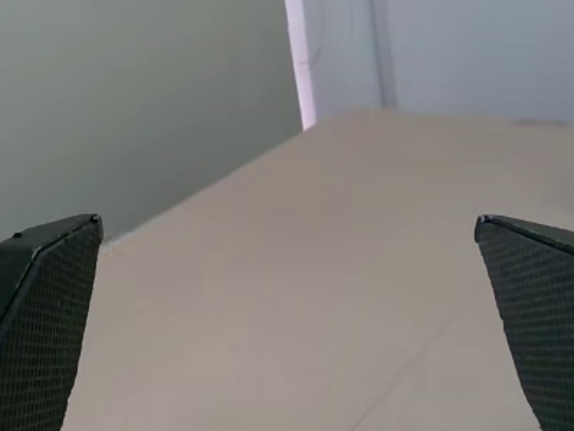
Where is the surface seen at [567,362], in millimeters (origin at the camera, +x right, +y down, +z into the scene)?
(38, 20, 82)

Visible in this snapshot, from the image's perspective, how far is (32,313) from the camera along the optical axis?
6.8 centimetres

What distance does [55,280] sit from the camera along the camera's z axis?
77 mm

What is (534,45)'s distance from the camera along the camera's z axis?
0.950m

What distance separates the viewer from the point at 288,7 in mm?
1150

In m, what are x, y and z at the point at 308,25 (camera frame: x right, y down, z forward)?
(0.043, -0.402, 1.190)

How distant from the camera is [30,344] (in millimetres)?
67

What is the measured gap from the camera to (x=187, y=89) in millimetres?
958

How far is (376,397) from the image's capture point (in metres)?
0.409

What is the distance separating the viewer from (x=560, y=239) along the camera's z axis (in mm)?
86

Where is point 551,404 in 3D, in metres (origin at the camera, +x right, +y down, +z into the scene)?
(0.037, 0.027, 0.086)

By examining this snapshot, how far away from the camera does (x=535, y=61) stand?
3.151 ft
